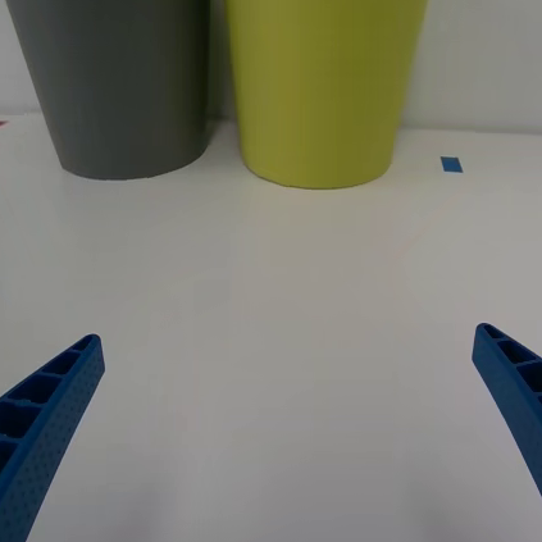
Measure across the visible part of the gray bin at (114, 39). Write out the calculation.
Physical size ≈ 16.3 cm
Edges: (22, 46), (206, 46)
Apparent size = 206 - 22 = 184 px
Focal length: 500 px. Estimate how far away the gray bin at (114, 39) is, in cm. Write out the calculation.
Distance from the camera = focal length × physical size / apparent size = 500 × 16.3 / 184 = 44.3 cm
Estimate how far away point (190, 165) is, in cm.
51.9
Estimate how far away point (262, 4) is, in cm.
40.0
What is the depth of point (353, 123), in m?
0.444
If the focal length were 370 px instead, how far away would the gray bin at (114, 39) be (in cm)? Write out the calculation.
Distance from the camera = focal length × physical size / apparent size = 370 × 16.3 / 184 = 32.8 cm
